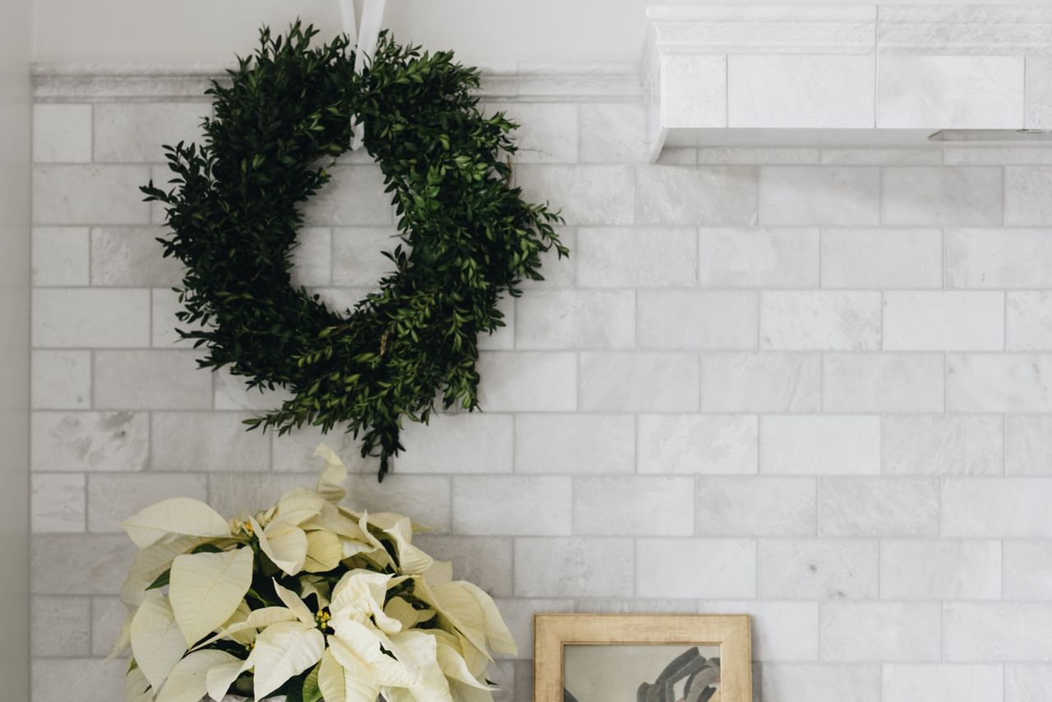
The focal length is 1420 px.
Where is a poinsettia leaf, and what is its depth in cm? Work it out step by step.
Location: (209, 589)
Edges: (179, 627), (240, 548)
Size in the image = √((240 - 179)² + (627 - 548)²) = 100 px
Physical size ≈ 10.9 cm
Depth = focal length · physical size / size in the image = 1420 · 10.9 / 100 = 154.8 cm
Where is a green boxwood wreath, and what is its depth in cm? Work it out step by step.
Location: (426, 261)
Edges: (316, 30), (382, 479)
Size in the image = √((382 - 316)² + (479 - 30)²) = 454 px
Physical size ≈ 55.6 cm
Depth = focal length · physical size / size in the image = 1420 · 55.6 / 454 = 173.9 cm
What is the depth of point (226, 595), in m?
1.551
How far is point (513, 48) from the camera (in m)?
1.817
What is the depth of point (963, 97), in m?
1.597
